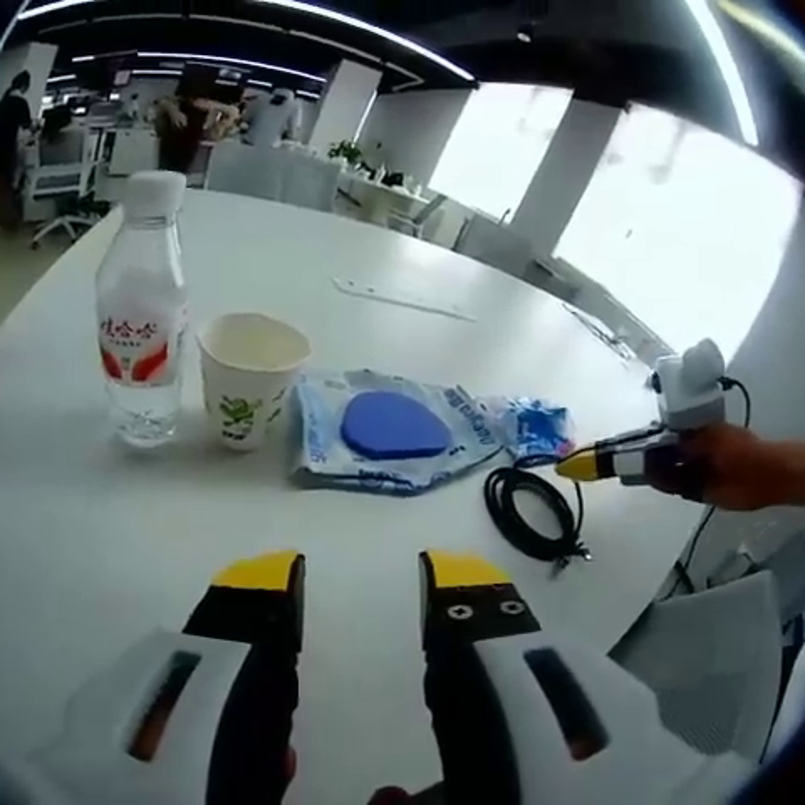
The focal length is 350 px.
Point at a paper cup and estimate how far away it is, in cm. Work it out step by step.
Position in the image: (254, 356)
Opposite edges: (214, 432), (266, 317)
Apparent span = √((266 − 214)² + (432 − 317)²) = 126 px
True span ≈ 8.9 cm
Depth = focal length × true span ÷ apparent span = 350 × 8.9 ÷ 126 = 24.7 cm
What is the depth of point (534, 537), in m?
0.270
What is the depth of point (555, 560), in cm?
26.8
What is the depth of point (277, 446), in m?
0.264
